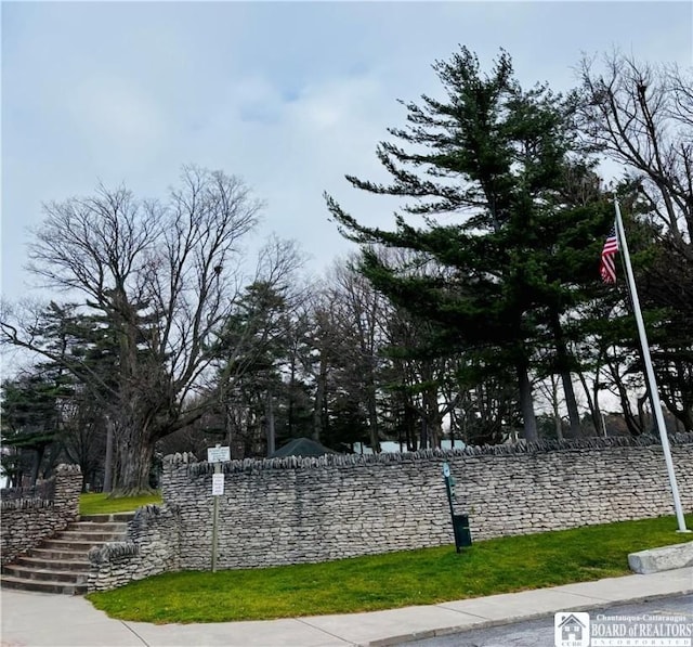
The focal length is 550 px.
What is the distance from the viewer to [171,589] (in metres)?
10.1

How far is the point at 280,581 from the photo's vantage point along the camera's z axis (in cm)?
1010

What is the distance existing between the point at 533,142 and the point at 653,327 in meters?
6.76

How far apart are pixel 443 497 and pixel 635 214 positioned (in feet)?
38.1

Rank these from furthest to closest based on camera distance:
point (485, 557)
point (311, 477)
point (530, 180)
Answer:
point (530, 180), point (311, 477), point (485, 557)

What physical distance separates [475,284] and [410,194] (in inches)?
144

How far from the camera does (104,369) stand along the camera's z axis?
29.8 m

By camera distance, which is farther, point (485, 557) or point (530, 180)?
point (530, 180)

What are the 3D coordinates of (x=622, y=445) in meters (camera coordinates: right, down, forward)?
(6.75, 3.00, 13.44)

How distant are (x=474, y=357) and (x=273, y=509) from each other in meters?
6.94

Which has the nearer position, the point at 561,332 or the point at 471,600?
the point at 471,600

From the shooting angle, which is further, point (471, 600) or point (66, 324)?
point (66, 324)

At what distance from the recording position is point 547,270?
1410 centimetres

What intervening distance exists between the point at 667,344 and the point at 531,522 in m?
10.1

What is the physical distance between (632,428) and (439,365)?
1129 cm

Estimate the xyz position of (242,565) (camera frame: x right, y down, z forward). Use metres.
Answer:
(-2.37, 5.47, 12.43)

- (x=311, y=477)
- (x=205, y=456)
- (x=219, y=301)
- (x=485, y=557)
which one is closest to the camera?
(x=485, y=557)

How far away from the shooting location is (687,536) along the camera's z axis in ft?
33.7

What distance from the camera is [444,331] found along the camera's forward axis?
53.6 feet

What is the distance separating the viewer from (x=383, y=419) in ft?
104

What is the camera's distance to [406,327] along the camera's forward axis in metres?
23.6

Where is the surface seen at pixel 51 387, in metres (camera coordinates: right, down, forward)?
(-18.74, 4.06, 34.84)

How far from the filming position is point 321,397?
31750 mm
